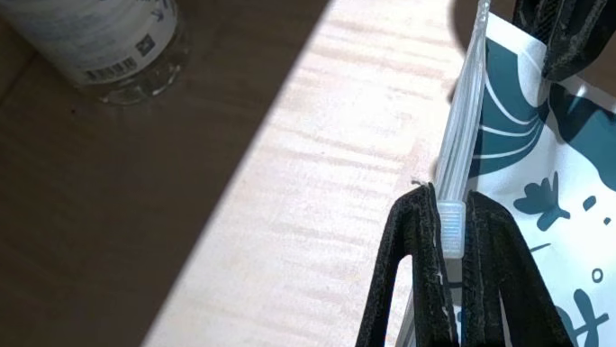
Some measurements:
Relative to the camera, the surface at 310,166 sits at a depth of 11.5 inches.
In the comparison between the surface at 506,143 and the surface at 173,184, the closer to the camera is the surface at 506,143.
Checking the surface at 146,346 against the surface at 494,230, the one with less depth is the surface at 494,230.
Looking through the camera, the surface at 338,323 is about 10.0 inches away.
The surface at 310,166 lies at a distance from the surface at 494,230 of about 7.5 inches.
